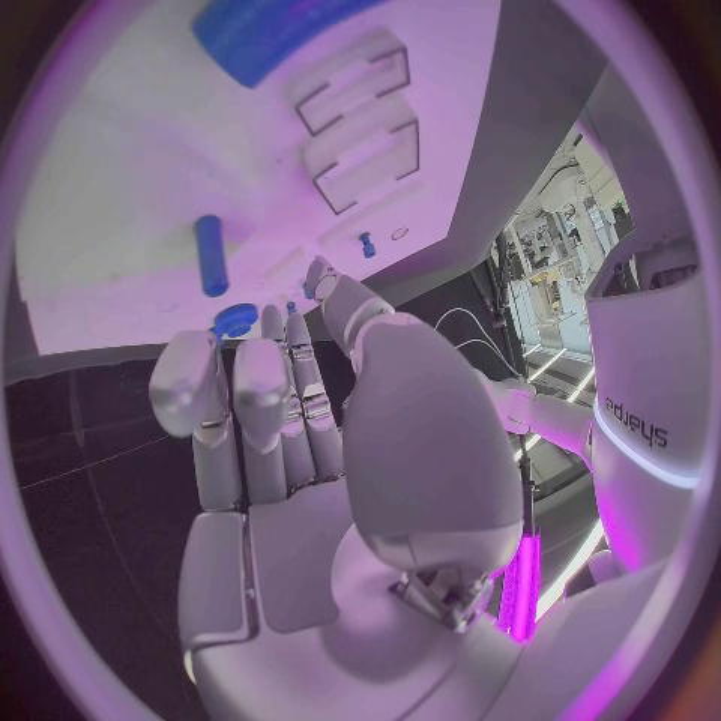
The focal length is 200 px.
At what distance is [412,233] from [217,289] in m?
0.24

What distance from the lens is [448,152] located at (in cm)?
12.6

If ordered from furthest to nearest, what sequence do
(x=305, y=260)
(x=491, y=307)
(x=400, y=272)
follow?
(x=491, y=307)
(x=400, y=272)
(x=305, y=260)

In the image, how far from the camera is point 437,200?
191 mm

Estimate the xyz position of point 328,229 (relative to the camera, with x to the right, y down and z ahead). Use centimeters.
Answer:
(-2.4, -9.8, 17.5)

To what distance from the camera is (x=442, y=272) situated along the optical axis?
52.3 cm

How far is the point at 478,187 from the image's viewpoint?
18.5cm

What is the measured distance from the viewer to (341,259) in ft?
0.78

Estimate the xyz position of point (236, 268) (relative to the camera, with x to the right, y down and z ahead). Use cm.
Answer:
(-10.9, -6.9, 16.5)

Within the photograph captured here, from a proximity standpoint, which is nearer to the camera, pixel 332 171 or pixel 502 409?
pixel 332 171

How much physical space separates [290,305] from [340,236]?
0.11 meters

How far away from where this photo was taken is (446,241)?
12.43 inches

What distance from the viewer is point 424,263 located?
1.285ft

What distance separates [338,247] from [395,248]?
3.94 inches

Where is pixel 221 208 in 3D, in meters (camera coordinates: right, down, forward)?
(-0.085, -0.079, 0.101)

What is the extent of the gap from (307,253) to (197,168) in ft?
0.43

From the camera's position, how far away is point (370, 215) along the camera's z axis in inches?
6.94

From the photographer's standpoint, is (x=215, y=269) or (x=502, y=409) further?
(x=502, y=409)

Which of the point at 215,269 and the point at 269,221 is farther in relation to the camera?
the point at 269,221

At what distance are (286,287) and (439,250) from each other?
0.932ft

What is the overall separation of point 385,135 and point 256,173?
77 mm

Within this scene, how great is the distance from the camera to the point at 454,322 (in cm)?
68.6

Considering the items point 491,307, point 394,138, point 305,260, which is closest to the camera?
point 394,138
